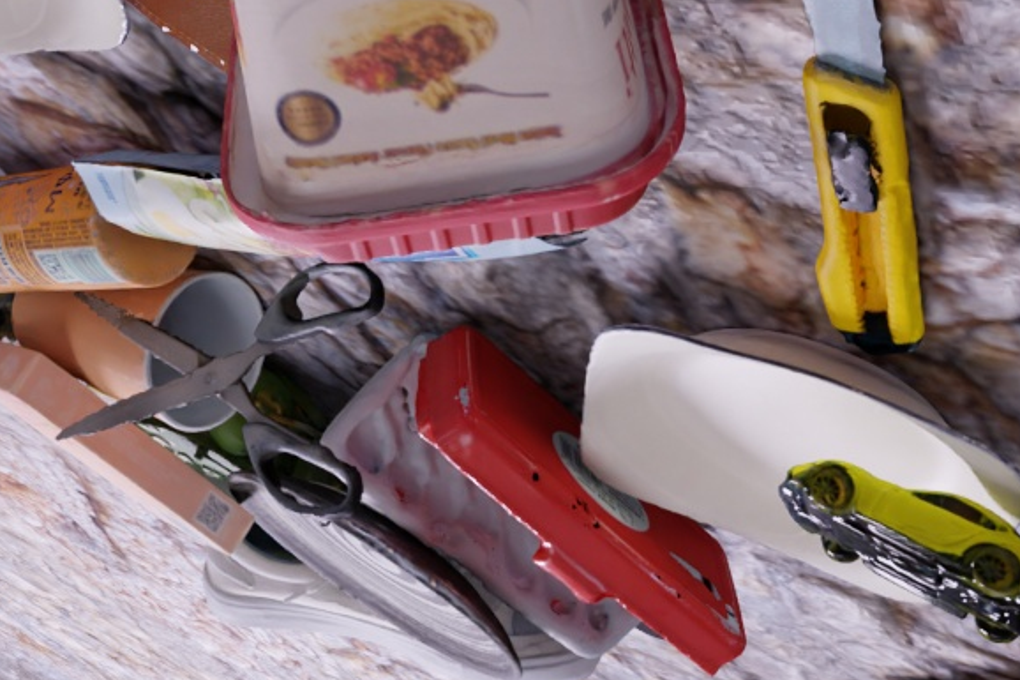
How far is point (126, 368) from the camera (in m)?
0.779
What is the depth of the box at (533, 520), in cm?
74.2
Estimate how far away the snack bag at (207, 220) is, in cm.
62.2
